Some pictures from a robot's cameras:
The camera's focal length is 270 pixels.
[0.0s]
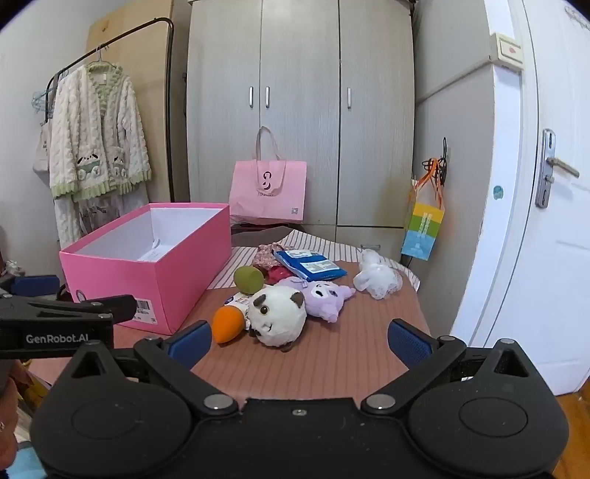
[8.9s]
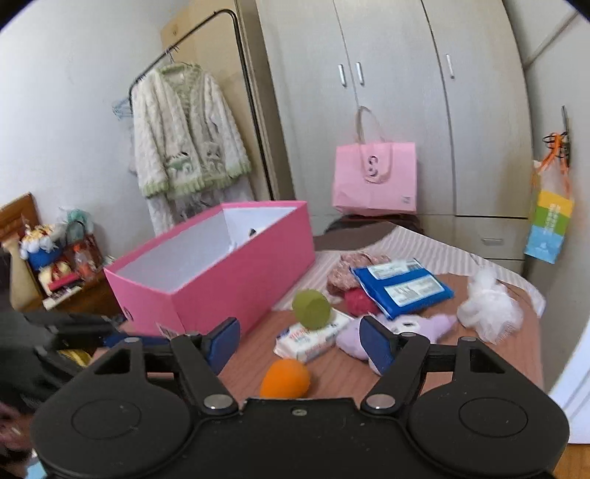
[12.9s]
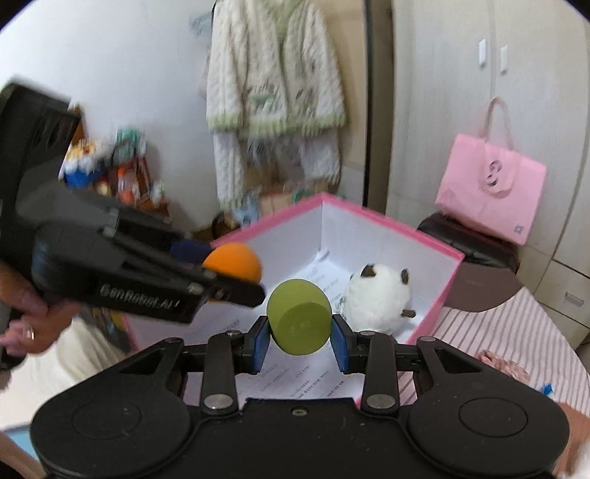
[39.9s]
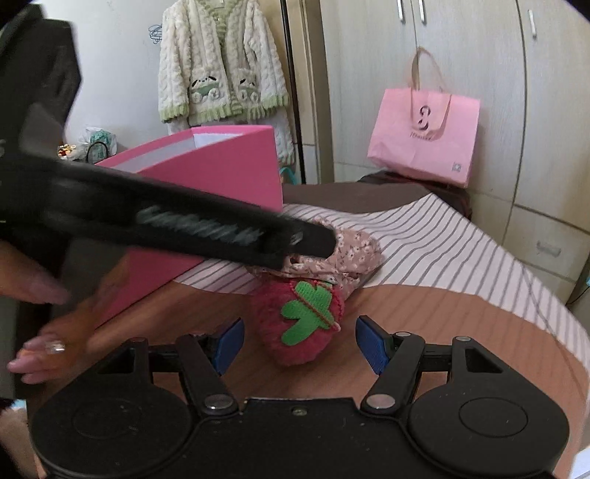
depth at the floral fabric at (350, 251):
20 cm.
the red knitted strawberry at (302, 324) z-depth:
15 cm.
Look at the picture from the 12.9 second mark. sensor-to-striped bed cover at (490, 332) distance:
30 cm.
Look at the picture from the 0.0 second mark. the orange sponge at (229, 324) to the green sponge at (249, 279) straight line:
9 cm.
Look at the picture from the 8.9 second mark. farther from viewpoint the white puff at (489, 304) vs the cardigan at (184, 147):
The cardigan.
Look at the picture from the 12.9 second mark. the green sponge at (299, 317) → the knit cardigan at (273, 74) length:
98 cm.
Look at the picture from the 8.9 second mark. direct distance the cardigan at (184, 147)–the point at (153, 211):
31 cm.
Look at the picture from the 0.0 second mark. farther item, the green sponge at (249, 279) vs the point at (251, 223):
The point at (251, 223).
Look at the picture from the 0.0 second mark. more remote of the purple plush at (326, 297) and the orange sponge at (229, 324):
The purple plush.
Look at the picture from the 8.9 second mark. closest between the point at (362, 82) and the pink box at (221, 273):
The pink box at (221, 273).
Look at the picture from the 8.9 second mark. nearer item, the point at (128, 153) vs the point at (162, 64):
The point at (162, 64).
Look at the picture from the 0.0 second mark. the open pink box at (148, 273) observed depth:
29 cm.
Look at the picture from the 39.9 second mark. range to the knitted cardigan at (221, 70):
88 cm.
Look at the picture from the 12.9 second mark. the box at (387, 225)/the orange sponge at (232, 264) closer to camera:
The orange sponge.
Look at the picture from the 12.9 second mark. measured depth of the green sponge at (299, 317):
13 cm.
